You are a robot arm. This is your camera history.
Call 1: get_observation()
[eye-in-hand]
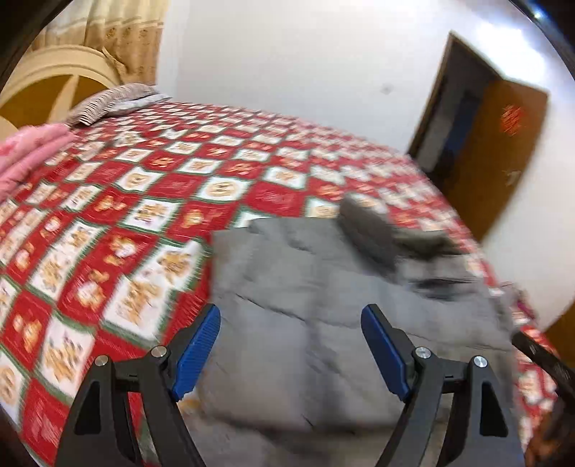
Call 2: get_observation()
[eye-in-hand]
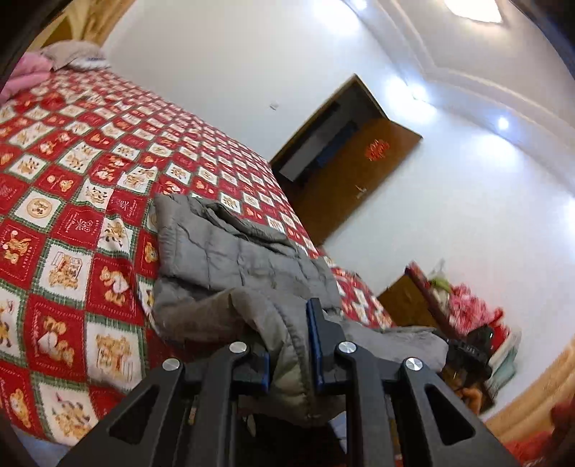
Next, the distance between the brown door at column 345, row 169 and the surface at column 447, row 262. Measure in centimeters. 181.7 centimeters
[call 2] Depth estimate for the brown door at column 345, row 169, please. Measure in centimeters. 279.7 centimeters
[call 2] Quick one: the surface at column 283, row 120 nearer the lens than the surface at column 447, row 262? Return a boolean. False
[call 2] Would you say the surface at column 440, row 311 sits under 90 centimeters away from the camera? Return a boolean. False
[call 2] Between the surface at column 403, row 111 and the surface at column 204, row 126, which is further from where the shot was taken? The surface at column 403, row 111
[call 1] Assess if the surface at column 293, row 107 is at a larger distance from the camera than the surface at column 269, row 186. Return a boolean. True
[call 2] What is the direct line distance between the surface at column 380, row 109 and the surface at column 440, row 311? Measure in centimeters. 275.7 centimeters
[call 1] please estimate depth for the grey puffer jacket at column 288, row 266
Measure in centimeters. 23.4 centimeters
